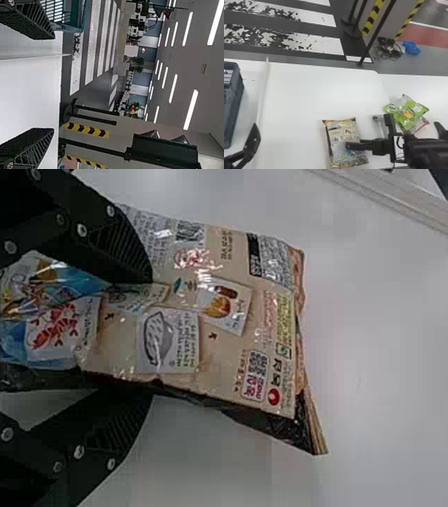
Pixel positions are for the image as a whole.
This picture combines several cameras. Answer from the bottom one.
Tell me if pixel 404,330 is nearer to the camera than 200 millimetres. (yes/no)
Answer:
no
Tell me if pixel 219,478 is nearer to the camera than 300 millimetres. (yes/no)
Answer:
yes
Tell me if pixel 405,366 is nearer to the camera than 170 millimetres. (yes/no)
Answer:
no
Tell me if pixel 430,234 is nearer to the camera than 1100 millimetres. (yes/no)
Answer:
yes
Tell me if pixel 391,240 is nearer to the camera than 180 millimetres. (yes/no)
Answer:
no
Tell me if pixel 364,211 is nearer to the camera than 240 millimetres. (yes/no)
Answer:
no
